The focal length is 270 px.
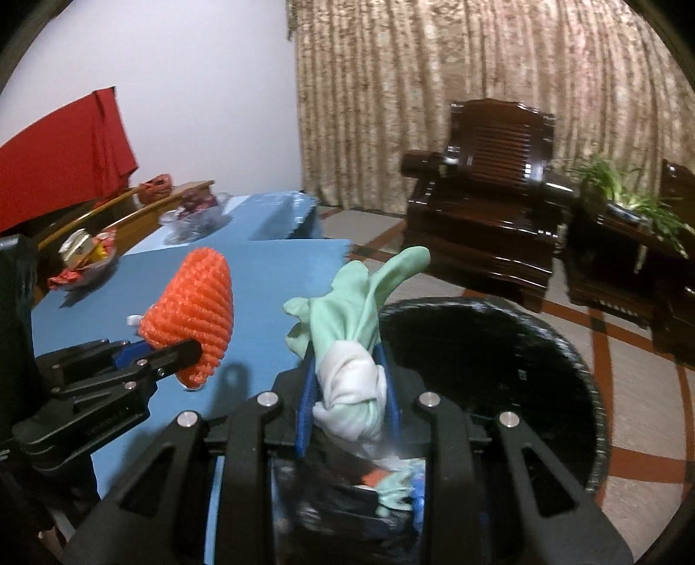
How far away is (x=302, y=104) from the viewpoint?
2179mm

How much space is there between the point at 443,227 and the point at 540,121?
3.293 feet

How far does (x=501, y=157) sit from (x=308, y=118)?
1.838m

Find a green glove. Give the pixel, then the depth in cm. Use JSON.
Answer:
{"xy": [361, 304], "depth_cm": 12.7}

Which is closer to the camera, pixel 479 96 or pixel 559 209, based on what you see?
pixel 559 209

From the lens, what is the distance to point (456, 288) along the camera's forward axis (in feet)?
4.115

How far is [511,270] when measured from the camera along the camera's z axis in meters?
1.042

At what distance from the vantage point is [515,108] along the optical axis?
113.1 cm

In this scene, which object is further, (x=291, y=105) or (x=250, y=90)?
(x=291, y=105)

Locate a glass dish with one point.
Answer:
[196, 217]

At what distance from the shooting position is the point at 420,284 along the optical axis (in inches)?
51.21

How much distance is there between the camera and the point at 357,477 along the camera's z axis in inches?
13.84

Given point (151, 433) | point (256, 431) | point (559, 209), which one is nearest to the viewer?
point (256, 431)

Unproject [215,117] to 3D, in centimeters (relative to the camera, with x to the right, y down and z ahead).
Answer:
(-104.3, -131.2, 159.1)

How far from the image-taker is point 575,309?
3.252 feet

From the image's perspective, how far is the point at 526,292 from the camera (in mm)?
1030

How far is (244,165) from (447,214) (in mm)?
1731

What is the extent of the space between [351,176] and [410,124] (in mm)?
736

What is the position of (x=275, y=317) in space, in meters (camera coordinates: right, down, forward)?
(-0.110, 0.048, 0.388)

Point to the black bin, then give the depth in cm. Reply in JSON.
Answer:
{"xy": [500, 361], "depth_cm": 30.2}
